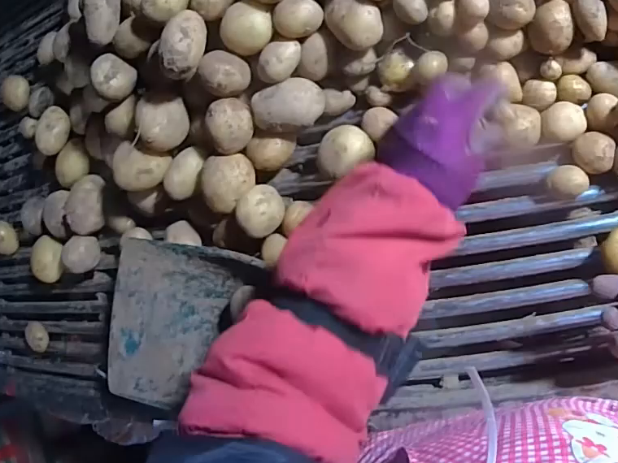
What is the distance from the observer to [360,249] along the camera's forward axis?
13.89 inches

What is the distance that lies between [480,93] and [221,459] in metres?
0.333

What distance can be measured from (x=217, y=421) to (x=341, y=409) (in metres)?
0.091

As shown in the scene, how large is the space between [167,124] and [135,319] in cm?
22.5

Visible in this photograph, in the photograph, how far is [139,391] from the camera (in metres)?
0.549

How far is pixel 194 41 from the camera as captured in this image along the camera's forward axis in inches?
18.08

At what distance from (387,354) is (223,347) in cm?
12.5

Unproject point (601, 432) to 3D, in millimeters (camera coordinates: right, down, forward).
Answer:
(160, 125, 241)

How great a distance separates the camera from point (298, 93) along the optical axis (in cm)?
49.1

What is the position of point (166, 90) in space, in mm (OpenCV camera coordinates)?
(-166, -148, 532)

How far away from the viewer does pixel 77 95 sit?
0.641 m

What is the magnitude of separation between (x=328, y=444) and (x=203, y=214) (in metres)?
0.358

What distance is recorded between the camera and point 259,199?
505mm

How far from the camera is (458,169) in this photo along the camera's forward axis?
0.378 meters

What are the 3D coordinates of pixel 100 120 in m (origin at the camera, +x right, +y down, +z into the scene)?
(-0.294, -0.137, 0.634)

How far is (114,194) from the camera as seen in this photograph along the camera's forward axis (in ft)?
2.146

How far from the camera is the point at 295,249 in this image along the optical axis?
37.5 cm
